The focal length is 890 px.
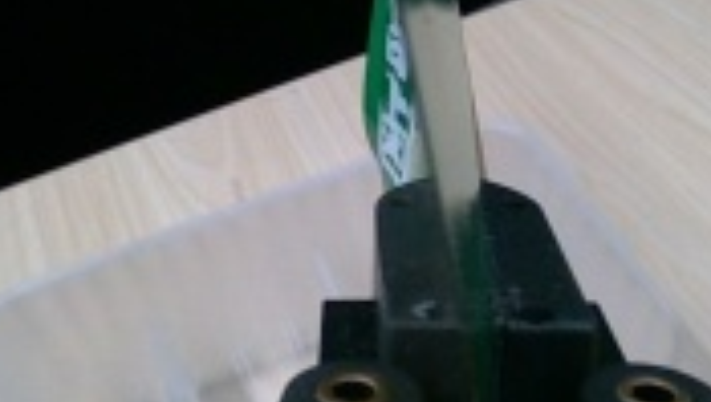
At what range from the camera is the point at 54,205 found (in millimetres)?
500

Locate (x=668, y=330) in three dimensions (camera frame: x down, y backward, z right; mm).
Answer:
(44, -299, 106)

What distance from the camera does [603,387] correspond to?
71mm

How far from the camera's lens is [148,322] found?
372 mm

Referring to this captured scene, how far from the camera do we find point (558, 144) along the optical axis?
1.573 ft

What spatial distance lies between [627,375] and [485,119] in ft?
1.437

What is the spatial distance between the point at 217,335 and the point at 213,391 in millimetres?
30

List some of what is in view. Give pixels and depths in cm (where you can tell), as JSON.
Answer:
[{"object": "packet", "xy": [420, 62]}, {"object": "tub", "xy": [111, 347], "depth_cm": 37.3}]

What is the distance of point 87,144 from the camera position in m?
1.071

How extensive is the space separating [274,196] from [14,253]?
0.650 ft

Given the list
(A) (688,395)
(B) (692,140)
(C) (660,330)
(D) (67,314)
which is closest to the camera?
(A) (688,395)

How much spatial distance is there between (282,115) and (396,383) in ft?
1.515

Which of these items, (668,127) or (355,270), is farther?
(668,127)

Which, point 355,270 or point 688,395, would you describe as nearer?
point 688,395

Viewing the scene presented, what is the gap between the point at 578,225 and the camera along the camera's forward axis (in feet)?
1.113

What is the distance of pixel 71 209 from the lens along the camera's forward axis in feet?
1.630

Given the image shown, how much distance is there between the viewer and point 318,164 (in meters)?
0.493

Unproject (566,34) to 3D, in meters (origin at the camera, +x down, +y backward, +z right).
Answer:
(-0.103, -0.542, 0.130)
